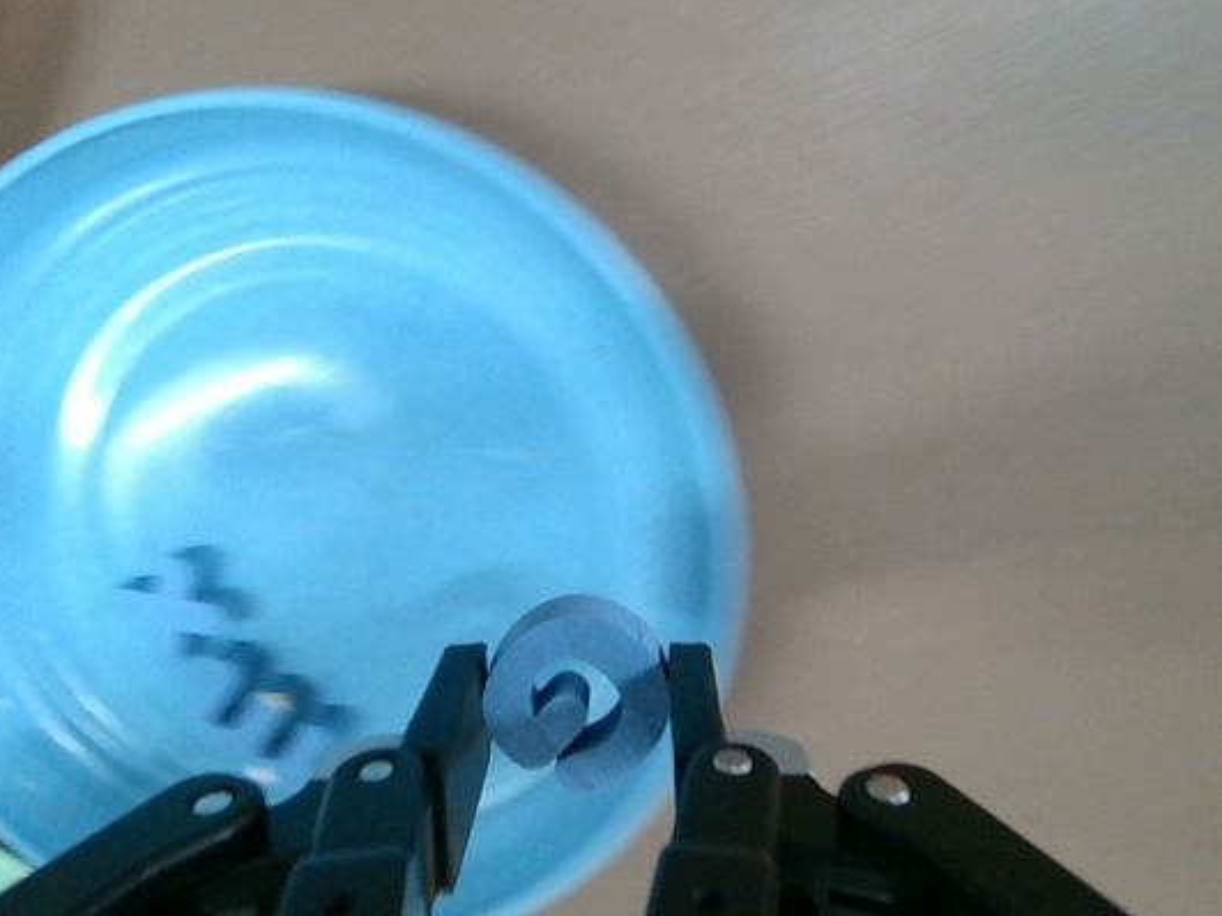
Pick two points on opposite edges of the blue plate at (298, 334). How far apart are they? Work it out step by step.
Physical span ≈ 15.3 cm
Opposite edges: (181, 98), (356, 735)
Apparent span = √((356 - 181)² + (735 - 98)²) = 661 px
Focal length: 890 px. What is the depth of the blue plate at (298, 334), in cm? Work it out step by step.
Distance = focal length × physical span / apparent span = 890 × 15.3 / 661 = 20.6 cm
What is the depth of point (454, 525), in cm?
21.2
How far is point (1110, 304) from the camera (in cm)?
20.3
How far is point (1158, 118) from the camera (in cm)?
19.7
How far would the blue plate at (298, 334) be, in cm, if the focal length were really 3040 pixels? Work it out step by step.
Distance = focal length × physical span / apparent span = 3040 × 15.3 / 661 = 70.4 cm
